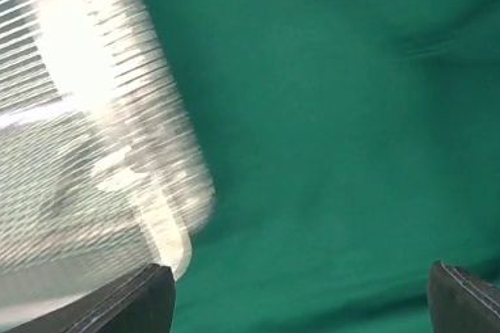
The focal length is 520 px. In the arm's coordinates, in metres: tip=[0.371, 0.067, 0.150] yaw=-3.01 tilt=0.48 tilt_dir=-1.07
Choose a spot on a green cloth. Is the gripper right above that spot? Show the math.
Green cloth: pixel (465, 78)
Where the gripper would land: (342, 131)
Error right in the image ≈ 0.060 m
Error up in the image ≈ 0.031 m
Image right, in the arm's axes = (cos(yaw), sin(yaw)) = (cos(-3.01), sin(-3.01)) = (-0.991, -0.131)
Image up, in the arm's axes = (-sin(yaw), cos(yaw)) = (0.131, -0.991)
Move = error right × image right + error up × image up = 0.060 × (-0.991, -0.131) + 0.031 × (0.131, -0.991) = (-0.055, -0.039) m
Goal = tip + move = (0.371, 0.067) + (-0.055, -0.039) = (0.316, 0.028) m
Distance to move = √((-0.055)² + (-0.039)²) = 0.067 m
Lined up (within 0.02 m)? 0.067 ≥ 0.02, so no
